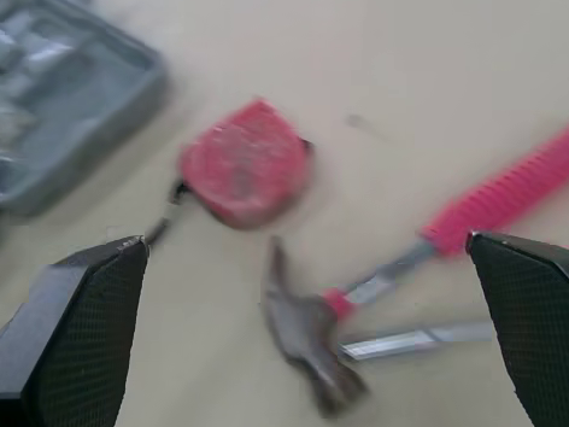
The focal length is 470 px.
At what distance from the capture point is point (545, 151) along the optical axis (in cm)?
20.8

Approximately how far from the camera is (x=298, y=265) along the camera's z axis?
0.21m

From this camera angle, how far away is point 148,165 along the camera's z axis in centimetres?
24.3

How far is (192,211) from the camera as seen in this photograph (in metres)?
0.23

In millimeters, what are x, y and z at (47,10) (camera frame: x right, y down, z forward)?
(-159, -136, 307)

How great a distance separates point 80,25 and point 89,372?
0.28 metres

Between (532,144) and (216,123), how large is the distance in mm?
151

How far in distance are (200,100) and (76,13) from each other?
0.11m

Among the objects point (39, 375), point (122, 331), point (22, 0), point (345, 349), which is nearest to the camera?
point (39, 375)

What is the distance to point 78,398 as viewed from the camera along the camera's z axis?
0.07 meters

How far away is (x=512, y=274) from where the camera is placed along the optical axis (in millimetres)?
86

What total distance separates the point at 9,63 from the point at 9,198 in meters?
0.12

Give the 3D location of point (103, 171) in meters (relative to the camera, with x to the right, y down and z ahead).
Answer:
(-0.095, -0.022, 0.244)

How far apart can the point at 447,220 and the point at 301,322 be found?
0.08 meters

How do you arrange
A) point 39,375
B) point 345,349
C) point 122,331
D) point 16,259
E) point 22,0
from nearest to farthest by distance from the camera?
point 39,375 < point 122,331 < point 345,349 < point 16,259 < point 22,0

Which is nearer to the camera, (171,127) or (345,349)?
(345,349)

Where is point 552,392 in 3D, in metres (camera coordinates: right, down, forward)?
(0.042, 0.028, 0.076)

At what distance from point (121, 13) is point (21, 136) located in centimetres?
11.4

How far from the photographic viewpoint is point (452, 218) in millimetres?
202

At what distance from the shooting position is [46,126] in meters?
0.26

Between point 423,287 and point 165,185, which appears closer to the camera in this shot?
point 423,287

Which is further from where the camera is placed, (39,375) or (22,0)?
(22,0)

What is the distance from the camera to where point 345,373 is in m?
0.17
